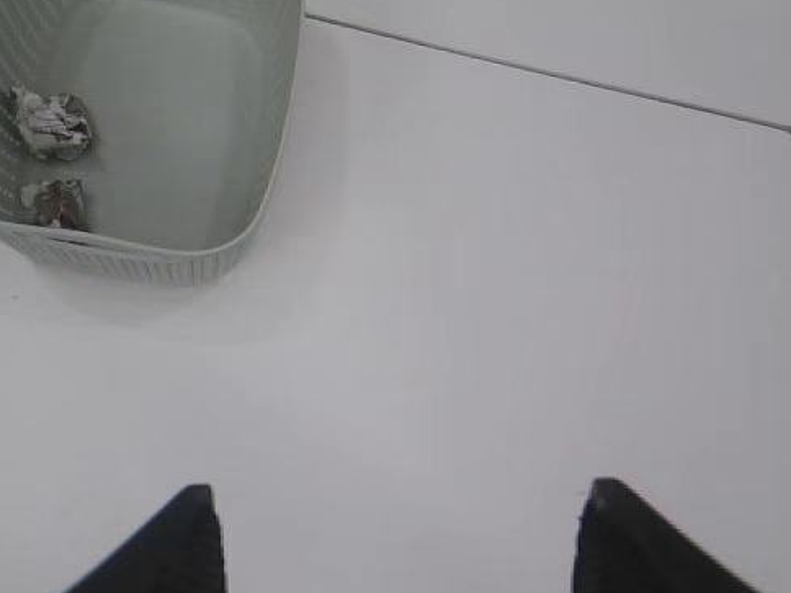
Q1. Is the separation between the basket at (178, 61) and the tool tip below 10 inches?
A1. no

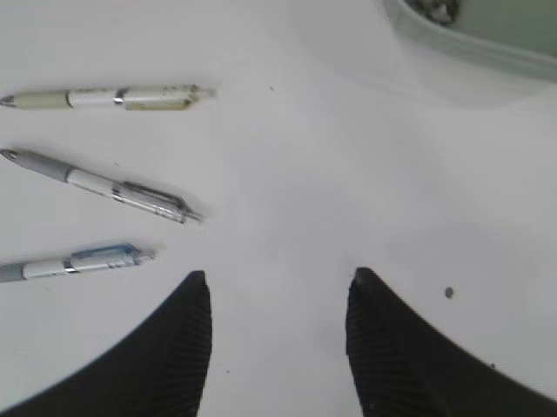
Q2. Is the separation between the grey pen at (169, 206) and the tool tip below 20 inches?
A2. yes

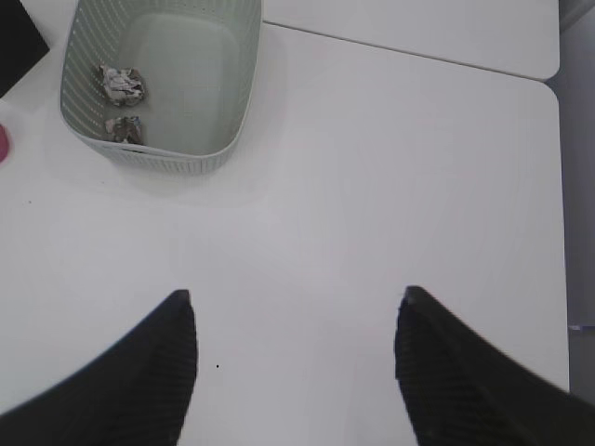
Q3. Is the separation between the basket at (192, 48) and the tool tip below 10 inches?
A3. no

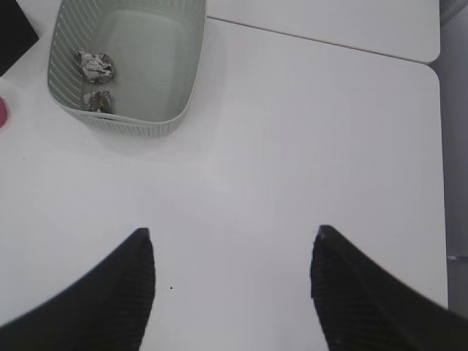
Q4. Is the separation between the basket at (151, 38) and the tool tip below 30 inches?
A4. yes

